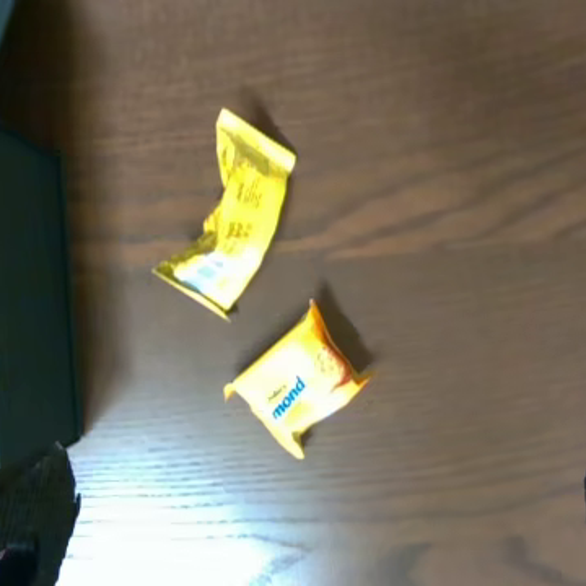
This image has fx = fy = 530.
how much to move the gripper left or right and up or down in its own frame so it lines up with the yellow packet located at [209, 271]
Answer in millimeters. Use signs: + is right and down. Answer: [-65, 42]
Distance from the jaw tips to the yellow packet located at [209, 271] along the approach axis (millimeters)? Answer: 202
